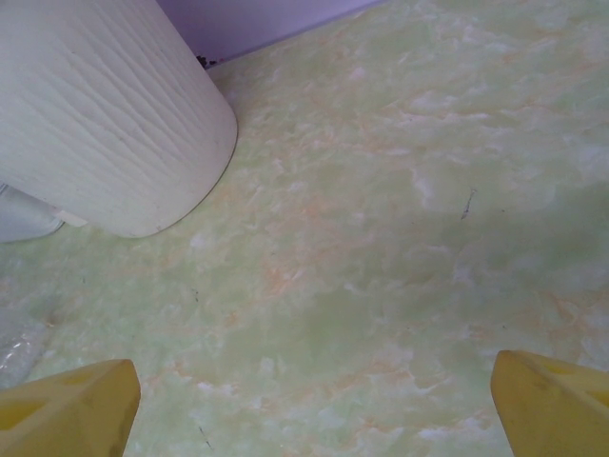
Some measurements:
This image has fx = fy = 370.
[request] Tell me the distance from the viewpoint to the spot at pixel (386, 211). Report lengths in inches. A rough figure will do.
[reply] Estimated at 12 in.
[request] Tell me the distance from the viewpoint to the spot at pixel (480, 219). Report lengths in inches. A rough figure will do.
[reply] Estimated at 10 in.
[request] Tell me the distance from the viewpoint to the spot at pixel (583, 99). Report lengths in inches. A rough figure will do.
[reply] Estimated at 11 in.
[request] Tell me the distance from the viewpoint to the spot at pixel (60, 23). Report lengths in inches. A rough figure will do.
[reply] Estimated at 10 in.
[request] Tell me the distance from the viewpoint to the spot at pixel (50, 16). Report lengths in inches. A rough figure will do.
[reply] Estimated at 9 in.
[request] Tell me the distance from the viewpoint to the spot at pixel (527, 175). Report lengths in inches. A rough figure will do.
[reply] Estimated at 10 in.
